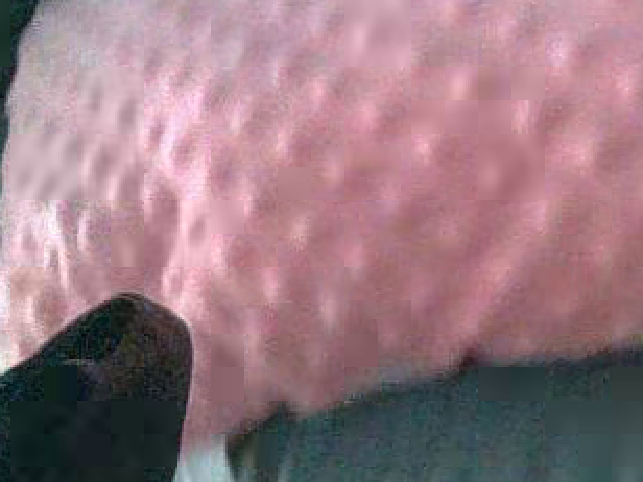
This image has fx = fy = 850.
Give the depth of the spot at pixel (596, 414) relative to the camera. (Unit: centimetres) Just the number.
24

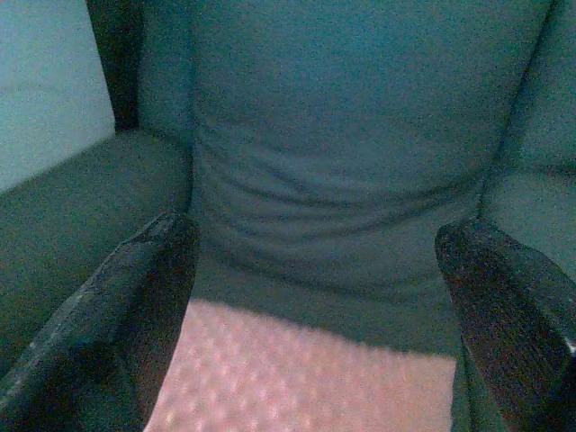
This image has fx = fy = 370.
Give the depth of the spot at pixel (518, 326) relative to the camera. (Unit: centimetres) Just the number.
7

